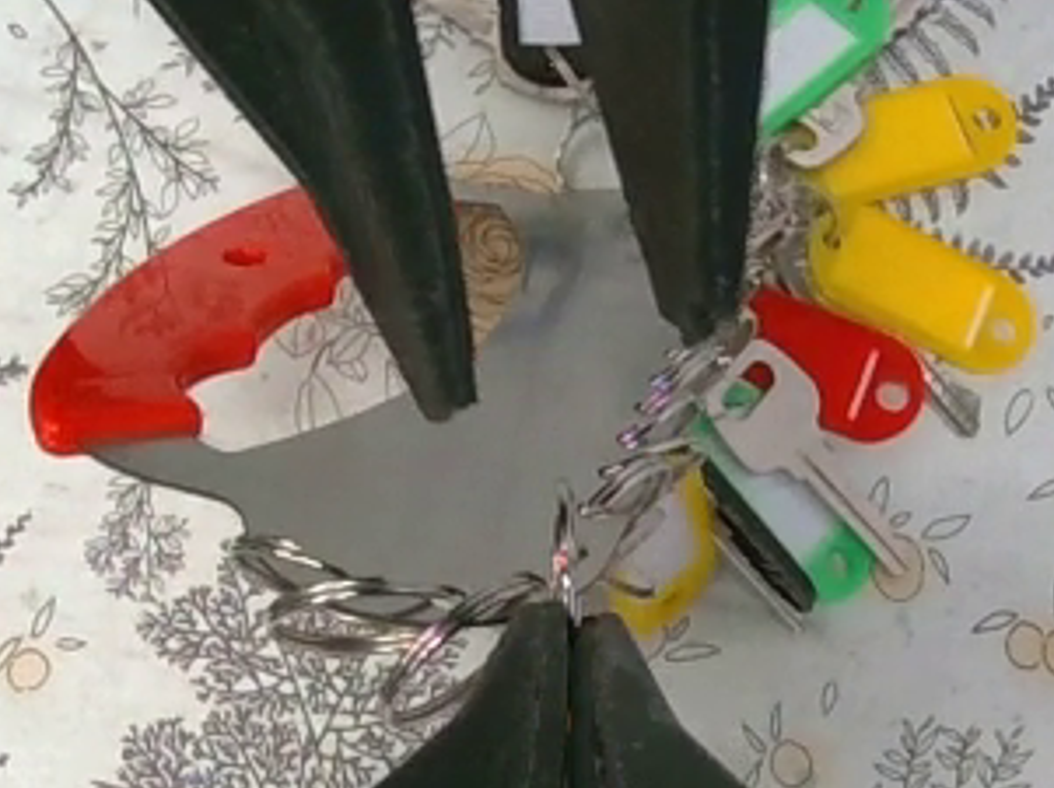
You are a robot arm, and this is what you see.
**Question:** A puck slides from the yellow tag at (891, 274) horizontally toward the right border of the image. Will it go over the image's central vertical line?
**Answer:** no

**Question:** With the camera turning rightward, would whatever is at the centre of the current view leave the shot later or earlier than the green tag at (828, 19)?
**Answer:** earlier

**Question:** If only the right half of the picture were blacked out, would the green tag at (828, 19) be mostly blacked out too?
**Answer:** yes

